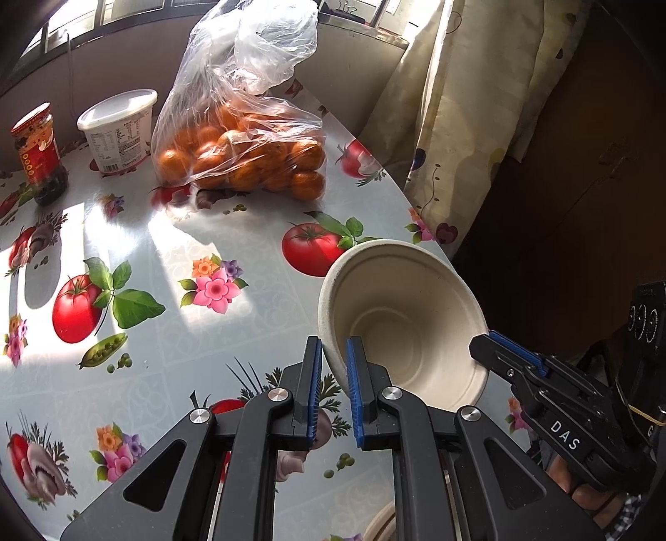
Q1. depth of point (x=346, y=478)
A) 147 mm
B) 216 mm
A1. A)

Q2. Point (x=320, y=63) or point (x=262, y=95): which one is farther away from the camera?
A) point (x=262, y=95)
B) point (x=320, y=63)
A2. B)

Q3. How far is point (x=390, y=472) from me, looking through this camera?
A) 156 mm
B) 222 mm
A3. A)

Q4. In this picture, how far from the camera is point (x=458, y=104)?
A) 28 mm
B) 136 mm
C) 298 mm
D) 62 mm
A4. C)

Q5. Let me check the distance from point (x=256, y=79) to point (x=346, y=478).
A) 234 mm
B) 343 mm
C) 503 mm
D) 737 mm
A5. B)

Q6. the camera and point (x=256, y=79) more than 300 mm apart?
A) Yes
B) No
A6. B)

Q7. How far is point (x=320, y=63) to point (x=152, y=442)?
A) 624 mm
B) 322 mm
A7. A)

Q8. Compute the norm of the vector from point (x=262, y=95) to point (x=458, y=104).
A) 620 mm
B) 66 mm
C) 140 mm
D) 294 mm
A8. D)

